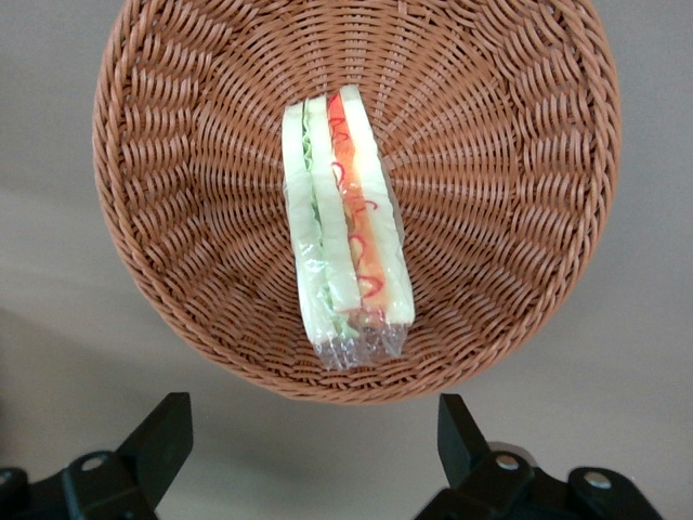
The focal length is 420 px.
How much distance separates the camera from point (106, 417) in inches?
14.28

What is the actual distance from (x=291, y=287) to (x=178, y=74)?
0.497ft

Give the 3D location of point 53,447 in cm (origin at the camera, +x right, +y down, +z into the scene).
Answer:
(-26.6, 16.4, 37.6)

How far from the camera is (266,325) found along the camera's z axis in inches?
11.66

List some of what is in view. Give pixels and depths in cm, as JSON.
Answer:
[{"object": "basket", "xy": [499, 216], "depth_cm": 27.7}, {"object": "wrapped sandwich", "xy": [343, 232], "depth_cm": 19.3}]

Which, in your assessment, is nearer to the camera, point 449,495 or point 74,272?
point 449,495

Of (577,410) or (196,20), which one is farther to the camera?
(577,410)

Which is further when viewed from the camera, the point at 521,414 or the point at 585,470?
the point at 521,414

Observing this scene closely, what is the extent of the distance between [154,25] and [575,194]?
9.79 inches

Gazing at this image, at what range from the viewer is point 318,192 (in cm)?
20.3

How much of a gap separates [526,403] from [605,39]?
25.9 centimetres

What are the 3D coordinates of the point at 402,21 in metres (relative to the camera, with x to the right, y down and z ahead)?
(0.031, -0.144, 0.245)

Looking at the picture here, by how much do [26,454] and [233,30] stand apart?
0.404 metres

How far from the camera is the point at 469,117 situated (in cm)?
25.9

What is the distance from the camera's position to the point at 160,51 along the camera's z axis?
230 mm

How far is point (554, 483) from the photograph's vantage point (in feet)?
0.338

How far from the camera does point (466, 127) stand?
0.261 meters

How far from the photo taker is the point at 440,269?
29.1cm
